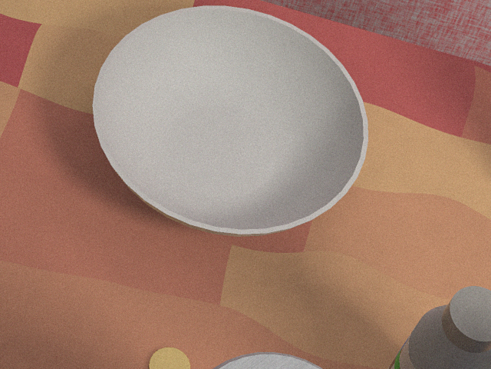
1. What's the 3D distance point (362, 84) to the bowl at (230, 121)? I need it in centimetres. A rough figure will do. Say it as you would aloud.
Ten centimetres.
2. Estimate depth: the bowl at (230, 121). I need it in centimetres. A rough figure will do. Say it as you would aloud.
Seventy-six centimetres.
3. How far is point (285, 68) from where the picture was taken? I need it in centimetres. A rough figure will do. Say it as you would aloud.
Seventy-seven centimetres.
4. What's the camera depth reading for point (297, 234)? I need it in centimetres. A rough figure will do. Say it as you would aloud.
Seventy-three centimetres.
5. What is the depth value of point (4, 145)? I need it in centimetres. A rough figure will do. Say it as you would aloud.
Seventy-three centimetres.
